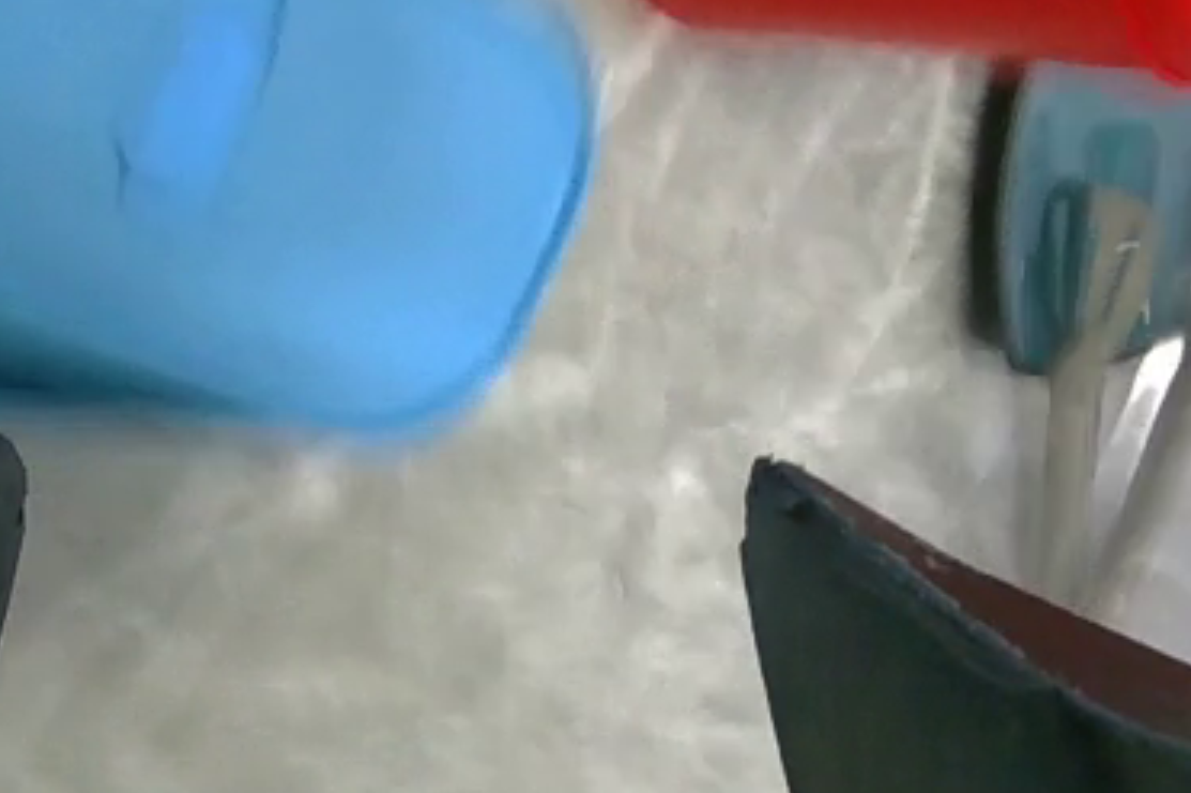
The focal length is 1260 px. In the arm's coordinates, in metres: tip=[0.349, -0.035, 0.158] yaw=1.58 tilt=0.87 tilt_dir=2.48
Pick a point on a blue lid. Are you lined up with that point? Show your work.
Blue lid: pixel (30, 52)
Going straight down, the gripper lands at: (80, 323)
Offset right in the image ≈ -0.008 m
Offset up in the image ≈ 0.048 m
Image right, in the arm's axes = (cos(yaw), sin(yaw)) = (cos(1.58), sin(1.58)) = (-0.009, 1.000)
Image up, in the arm's axes = (-sin(yaw), cos(yaw)) = (-1.000, -0.009)
Move = offset right · image right + offset up · image up = -0.008 · (-0.009, 1.000) + 0.048 · (-1.000, -0.009) = (-0.048, -0.008) m
Target = tip + move = (0.349, -0.035) + (-0.048, -0.008) = (0.301, -0.043) m
Length of the move = √((-0.048)² + (-0.008)²) = 0.049 m
Lined up (within 0.02 m)? 0.049 ≥ 0.02, so no
